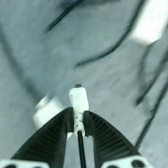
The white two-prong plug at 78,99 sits 13 cm from the camera.
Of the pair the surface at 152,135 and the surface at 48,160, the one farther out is the surface at 152,135.
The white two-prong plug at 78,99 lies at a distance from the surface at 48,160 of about 6 cm.
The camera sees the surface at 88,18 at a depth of 19 cm.
